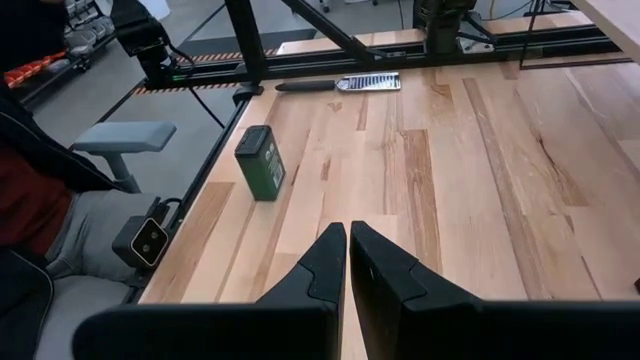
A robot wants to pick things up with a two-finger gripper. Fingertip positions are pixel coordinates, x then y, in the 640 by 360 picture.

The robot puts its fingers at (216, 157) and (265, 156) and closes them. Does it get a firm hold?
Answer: No

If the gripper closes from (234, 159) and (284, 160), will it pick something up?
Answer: Yes

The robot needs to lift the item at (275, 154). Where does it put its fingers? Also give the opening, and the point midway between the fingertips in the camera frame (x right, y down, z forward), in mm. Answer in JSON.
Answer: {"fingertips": [[236, 174], [281, 142]], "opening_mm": 72, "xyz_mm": [-72, -28, 407]}

